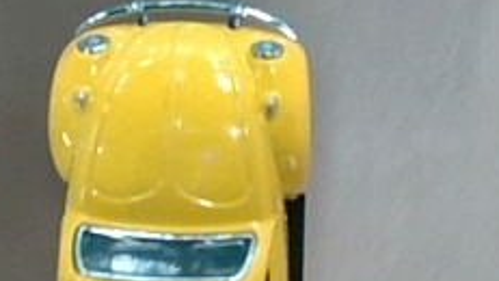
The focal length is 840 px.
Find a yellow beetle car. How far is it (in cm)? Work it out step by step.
Pixel: (178, 96)
Edges: (58, 271), (287, 273)
Apparent span = sqrt((287 - 58)^2 + (273 - 271)^2) = 229 px
Real span ≈ 4.0 cm
Distance from the camera = focal length * real span / apparent span = 840 * 4.0 / 229 = 14.7 cm
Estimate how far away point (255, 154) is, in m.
0.147
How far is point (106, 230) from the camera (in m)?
0.145
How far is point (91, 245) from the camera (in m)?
0.144
